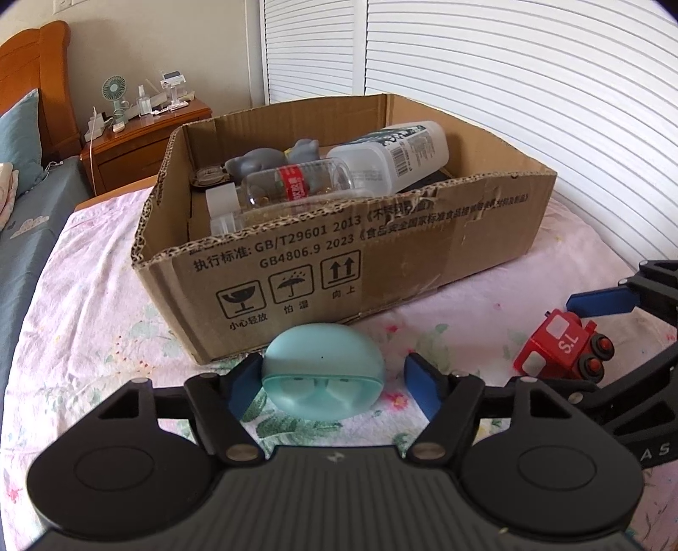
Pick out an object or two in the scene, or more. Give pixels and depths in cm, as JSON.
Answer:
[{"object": "locomotive", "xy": [559, 347], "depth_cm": 13.5}, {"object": "cardboard box", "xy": [339, 263], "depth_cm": 14.7}, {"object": "grey figurine", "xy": [271, 161], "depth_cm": 22.1}, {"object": "barcode", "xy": [393, 153], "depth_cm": 20.1}, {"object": "small fan", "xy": [114, 96], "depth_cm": 79.0}, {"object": "red label", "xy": [293, 186], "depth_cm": 18.4}]

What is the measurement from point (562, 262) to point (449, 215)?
153 mm

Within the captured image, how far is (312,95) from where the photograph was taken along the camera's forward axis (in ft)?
3.079

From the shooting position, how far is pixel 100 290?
0.204m

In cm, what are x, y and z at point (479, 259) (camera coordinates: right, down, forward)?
(9.4, -1.7, 19.2)

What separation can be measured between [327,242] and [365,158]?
0.332 feet

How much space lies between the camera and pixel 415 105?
298 mm

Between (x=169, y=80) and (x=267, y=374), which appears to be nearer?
(x=267, y=374)

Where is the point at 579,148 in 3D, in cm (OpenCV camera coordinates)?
(35.9, -20.1, 33.1)

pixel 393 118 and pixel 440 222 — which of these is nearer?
pixel 440 222

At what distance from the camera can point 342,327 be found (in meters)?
0.150

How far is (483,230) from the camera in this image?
0.567ft

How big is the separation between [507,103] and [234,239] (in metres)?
0.515

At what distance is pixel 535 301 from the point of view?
7.65 inches

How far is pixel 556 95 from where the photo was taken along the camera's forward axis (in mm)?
320

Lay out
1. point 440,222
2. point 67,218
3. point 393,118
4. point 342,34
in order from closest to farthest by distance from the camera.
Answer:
point 440,222, point 393,118, point 67,218, point 342,34

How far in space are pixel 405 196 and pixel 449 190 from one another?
0.079 feet

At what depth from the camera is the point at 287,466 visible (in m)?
0.055
